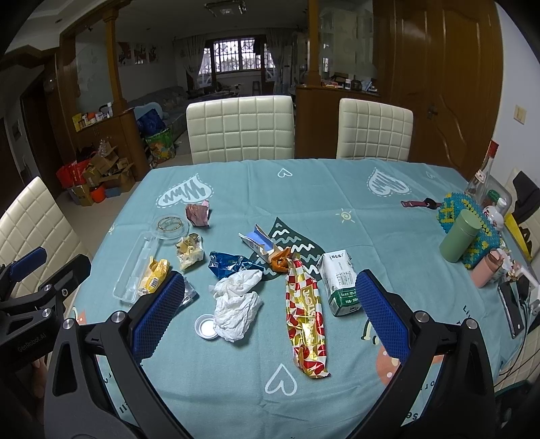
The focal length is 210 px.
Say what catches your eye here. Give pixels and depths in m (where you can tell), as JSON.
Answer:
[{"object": "milk carton", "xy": [341, 282], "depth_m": 0.291}, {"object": "pink cup", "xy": [486, 270]}, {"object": "blue foil wrapper", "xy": [230, 263], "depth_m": 0.342}, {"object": "crumpled white tissue", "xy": [236, 304], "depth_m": 0.278}, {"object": "green canister", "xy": [459, 236]}, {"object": "beaded holder", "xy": [487, 237]}]

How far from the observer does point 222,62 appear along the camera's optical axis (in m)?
4.472

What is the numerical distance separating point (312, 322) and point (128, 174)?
8.066 feet

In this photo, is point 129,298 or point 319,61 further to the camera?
point 319,61

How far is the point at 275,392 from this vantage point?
0.204m

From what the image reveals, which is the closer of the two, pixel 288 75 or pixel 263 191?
pixel 263 191

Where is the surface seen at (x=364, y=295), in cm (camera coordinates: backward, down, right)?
(-9.8, 4.3, 5.1)

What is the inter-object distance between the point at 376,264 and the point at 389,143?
2.272 ft

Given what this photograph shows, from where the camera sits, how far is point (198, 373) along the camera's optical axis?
0.726ft

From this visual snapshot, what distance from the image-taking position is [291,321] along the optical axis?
0.275m

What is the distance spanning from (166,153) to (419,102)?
2893 millimetres

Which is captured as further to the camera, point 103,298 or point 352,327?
point 103,298

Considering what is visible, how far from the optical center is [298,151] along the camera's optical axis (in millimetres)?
2004

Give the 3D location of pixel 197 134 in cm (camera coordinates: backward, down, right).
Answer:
(-70.3, -30.8, -26.6)

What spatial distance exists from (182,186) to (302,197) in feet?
1.143

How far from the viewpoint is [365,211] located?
18.77 inches

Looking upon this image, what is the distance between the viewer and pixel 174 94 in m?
4.150

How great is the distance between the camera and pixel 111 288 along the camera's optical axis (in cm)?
31.4
